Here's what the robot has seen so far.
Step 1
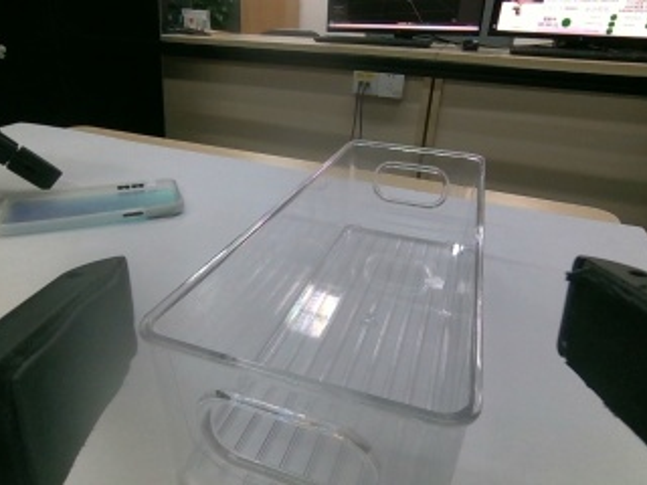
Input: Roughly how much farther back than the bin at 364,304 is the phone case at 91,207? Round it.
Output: It's 0.1 meters deeper.
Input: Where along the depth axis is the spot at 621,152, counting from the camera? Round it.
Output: I'd estimate 1.4 meters.
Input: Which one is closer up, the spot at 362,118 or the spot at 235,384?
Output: The nearer one is the spot at 235,384.
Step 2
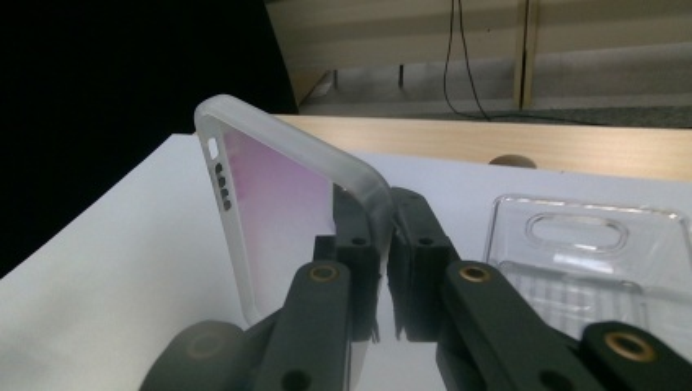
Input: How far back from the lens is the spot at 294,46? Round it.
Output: That's 1.6 meters.
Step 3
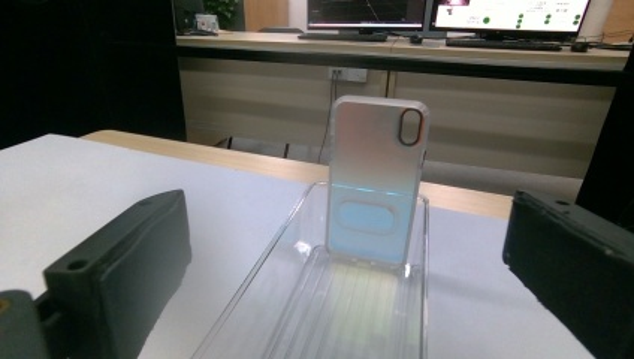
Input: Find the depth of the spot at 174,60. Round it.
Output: The camera is 1.3 meters from the spot at 174,60.
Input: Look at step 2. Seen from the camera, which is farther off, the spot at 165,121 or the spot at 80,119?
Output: My answer is the spot at 165,121.
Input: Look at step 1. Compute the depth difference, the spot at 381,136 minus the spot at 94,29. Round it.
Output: Approximately 0.3 meters.
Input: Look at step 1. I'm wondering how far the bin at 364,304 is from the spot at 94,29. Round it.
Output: Around 1.4 meters, point to point.
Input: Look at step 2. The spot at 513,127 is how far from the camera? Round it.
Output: Roughly 0.4 meters from the viewpoint.
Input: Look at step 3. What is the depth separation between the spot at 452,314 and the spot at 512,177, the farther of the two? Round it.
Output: My estimate is 1.7 meters.
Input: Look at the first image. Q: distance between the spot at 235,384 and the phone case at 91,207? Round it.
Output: Roughly 0.3 meters in a straight line.
